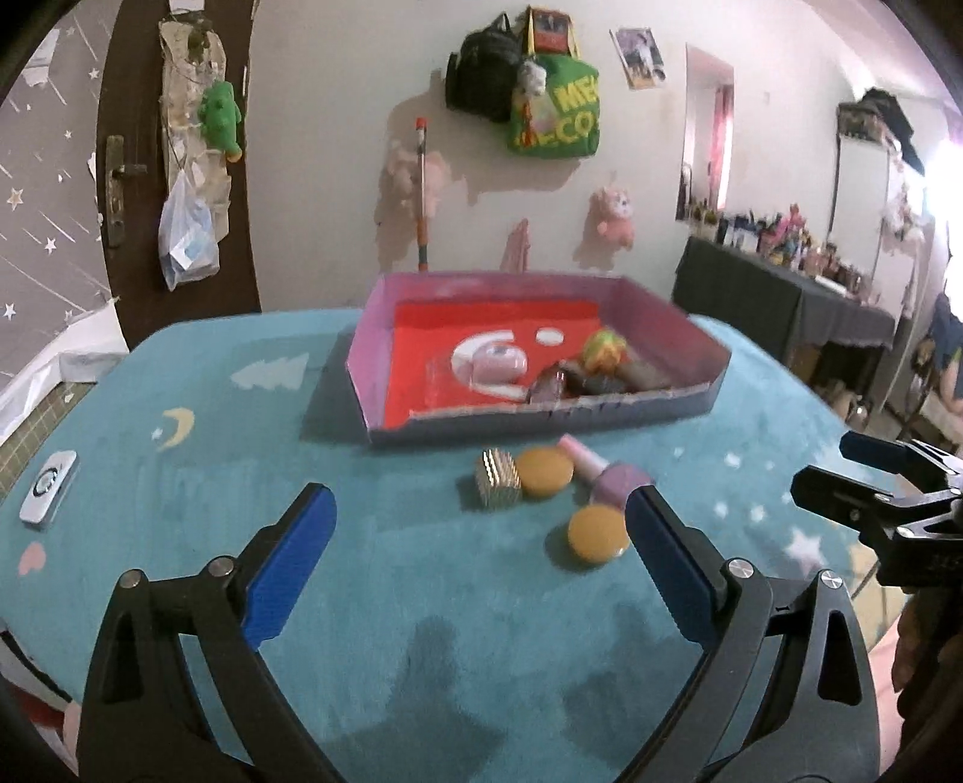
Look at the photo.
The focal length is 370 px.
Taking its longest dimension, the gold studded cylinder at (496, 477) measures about 3.8 centimeters.
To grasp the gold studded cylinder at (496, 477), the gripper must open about 2.5 centimeters.
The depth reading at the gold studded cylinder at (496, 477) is 21.7 centimeters.
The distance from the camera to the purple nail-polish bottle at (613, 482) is 21.7 centimeters.
